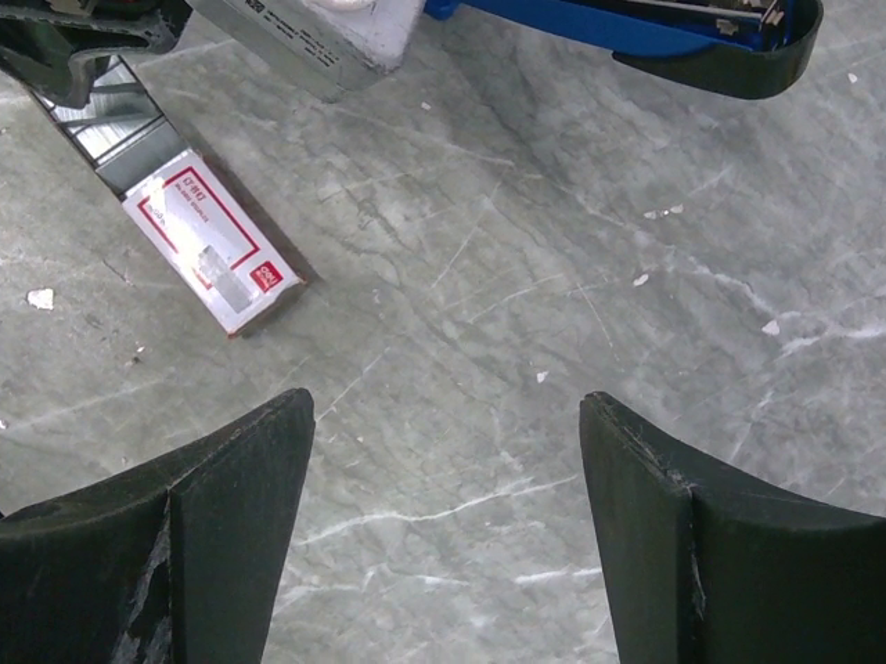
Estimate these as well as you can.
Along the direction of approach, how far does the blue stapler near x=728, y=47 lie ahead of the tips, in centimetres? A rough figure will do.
The along-axis distance from the fingertips to the blue stapler near x=728, y=47 works out to 10 cm.
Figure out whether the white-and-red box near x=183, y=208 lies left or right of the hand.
Relative to my fingers, the white-and-red box near x=183, y=208 is on my left.
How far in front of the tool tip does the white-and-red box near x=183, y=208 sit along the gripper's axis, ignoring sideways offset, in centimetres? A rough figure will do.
In the gripper's forward direction, the gap from the tips to the white-and-red box near x=183, y=208 measures 11 cm.
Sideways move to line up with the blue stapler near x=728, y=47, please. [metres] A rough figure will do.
I need to move sideways to line up with the blue stapler near x=728, y=47, and the move is 0.08 m to the right.
